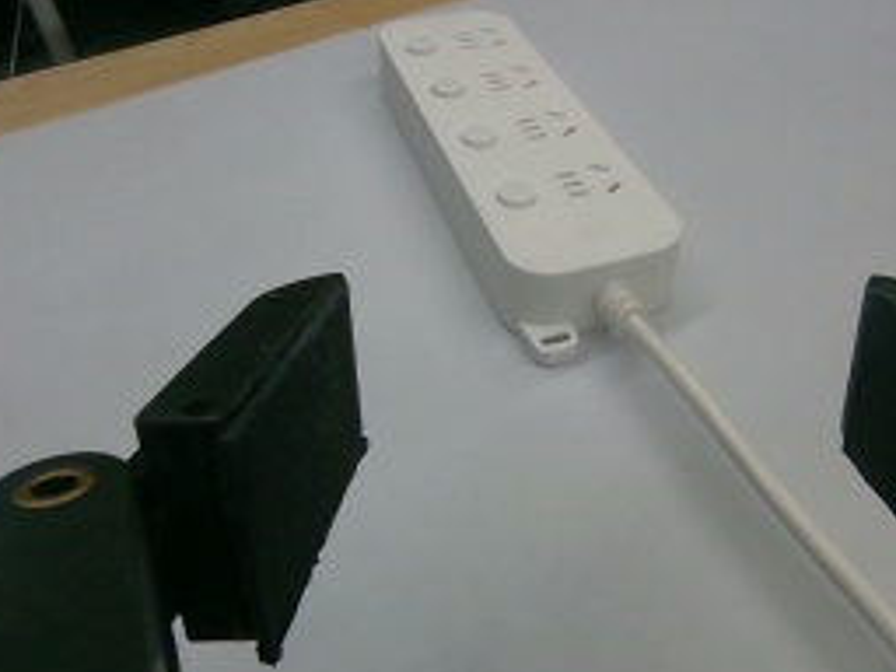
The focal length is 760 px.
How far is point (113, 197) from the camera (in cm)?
32.6
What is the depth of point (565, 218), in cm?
27.2
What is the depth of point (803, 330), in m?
0.285
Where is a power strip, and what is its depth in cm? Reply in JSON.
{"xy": [568, 229], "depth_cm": 26.8}
